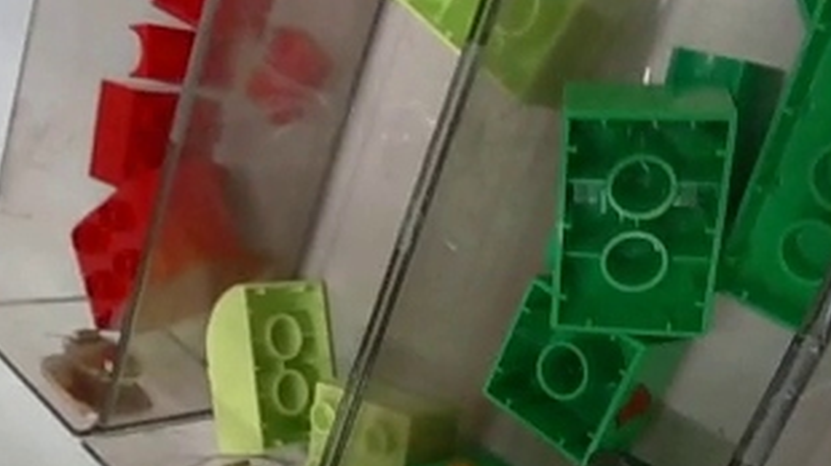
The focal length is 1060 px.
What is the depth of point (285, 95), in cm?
28.4
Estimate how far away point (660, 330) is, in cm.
21.7
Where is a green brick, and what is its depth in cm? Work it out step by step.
Position in the image: (644, 180)
Edge pixels: (635, 333), (652, 87)
Size in the image = sqrt((652 - 635)^2 + (333 - 87)^2) = 247 px
Real size: about 4.9 cm
Distance from the camera = focal length * real size / size in the image = 1060 * 4.9 / 247 = 21.0 cm
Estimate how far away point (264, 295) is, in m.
0.303
